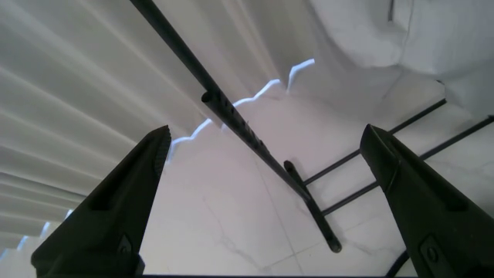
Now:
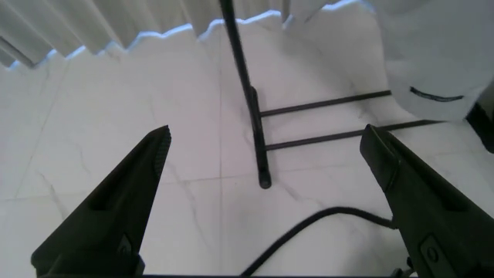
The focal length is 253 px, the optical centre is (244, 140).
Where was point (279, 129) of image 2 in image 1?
[326, 190]
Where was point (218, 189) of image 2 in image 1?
[297, 266]
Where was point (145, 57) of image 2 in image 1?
[184, 162]
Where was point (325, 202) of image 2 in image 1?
[396, 248]
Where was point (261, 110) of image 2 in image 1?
[303, 179]
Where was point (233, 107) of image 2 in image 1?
[277, 183]
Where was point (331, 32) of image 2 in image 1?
[332, 81]
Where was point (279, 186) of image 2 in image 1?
[349, 246]
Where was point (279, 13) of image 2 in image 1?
[278, 81]
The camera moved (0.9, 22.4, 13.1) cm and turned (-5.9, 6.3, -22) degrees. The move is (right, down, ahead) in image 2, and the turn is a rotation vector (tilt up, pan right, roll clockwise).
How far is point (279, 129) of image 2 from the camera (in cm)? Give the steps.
Same point in image 1: (326, 190)
Lens distortion: small
With the camera's turn undone = (326, 190) rotated by (5.9, -6.3, 22) degrees = (277, 184)
Shift in y = 184 - 129 = 55 px
Pixels from centre = 184 - 140 = 44 px
Depth = (focal length * move down - pixels from centre * move ahead) / shift = (253 * 22.4 - 44 * 13.1) / 55 = (5667.2 - 576.4) / 55 = 5090.8 / 55 = 92.6 cm
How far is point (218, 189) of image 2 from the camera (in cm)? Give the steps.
Same point in image 1: (297, 266)
Lens distortion: small
With the camera's turn undone = (297, 266) rotated by (5.9, -6.3, 22) degrees = (224, 240)
Shift in y = 240 - 189 = 51 px
Pixels from centre = 240 - 140 = 100 px
Depth = (focal length * move down - pixels from centre * move ahead) / shift = (253 * 22.4 - 100 * 13.1) / 51 = (5667.2 - 1310) / 51 = 4357.2 / 51 = 85.4 cm
